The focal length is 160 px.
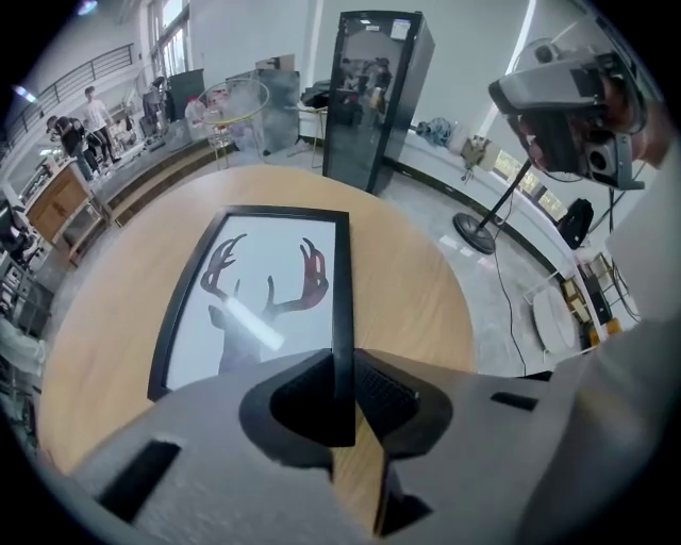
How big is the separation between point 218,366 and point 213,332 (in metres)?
0.028

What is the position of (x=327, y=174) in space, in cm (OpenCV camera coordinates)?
(-8.2, -67.5, 101.6)

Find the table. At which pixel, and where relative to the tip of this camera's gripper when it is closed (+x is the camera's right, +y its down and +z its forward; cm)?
[404,288], offset (5.6, -3.6, 4.0)

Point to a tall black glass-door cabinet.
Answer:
(372, 97)

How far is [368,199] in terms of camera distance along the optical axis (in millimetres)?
201

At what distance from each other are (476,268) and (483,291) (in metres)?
0.164

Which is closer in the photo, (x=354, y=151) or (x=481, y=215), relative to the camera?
(x=354, y=151)

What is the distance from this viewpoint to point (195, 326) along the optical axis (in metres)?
0.109

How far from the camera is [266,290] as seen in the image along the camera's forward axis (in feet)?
0.418

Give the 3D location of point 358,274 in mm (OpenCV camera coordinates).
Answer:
(17, 3, 146)

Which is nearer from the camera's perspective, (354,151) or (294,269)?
(294,269)

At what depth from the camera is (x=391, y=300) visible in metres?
0.143

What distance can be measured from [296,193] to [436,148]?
1607mm

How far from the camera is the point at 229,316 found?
0.381ft

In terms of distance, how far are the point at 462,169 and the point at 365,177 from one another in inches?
39.17

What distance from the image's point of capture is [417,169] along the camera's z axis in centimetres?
131.8

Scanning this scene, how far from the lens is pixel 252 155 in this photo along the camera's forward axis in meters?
1.344

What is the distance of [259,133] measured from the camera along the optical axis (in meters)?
1.153

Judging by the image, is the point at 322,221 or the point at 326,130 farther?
the point at 326,130
